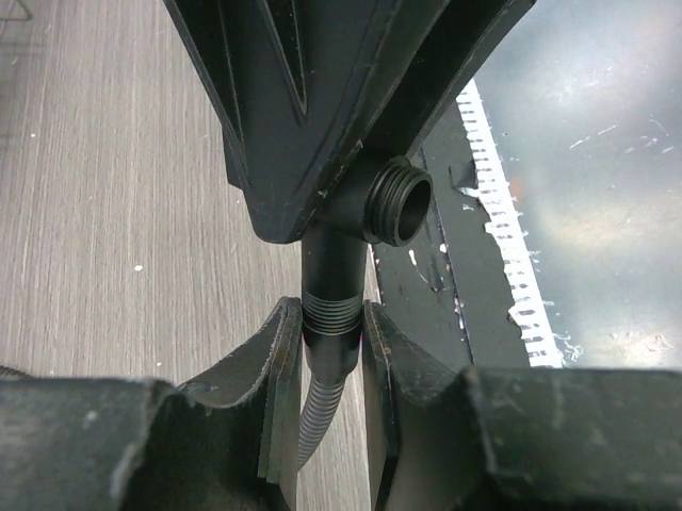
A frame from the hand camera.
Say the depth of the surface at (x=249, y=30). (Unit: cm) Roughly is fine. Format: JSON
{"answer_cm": 9}

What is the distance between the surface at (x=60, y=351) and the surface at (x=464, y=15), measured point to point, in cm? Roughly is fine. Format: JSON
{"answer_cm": 34}

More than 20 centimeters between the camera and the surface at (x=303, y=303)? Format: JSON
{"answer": false}

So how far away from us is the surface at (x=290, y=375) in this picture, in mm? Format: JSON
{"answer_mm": 99}

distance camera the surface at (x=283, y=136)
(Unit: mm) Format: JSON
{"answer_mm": 94}

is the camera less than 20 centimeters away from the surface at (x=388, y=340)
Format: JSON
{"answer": true}

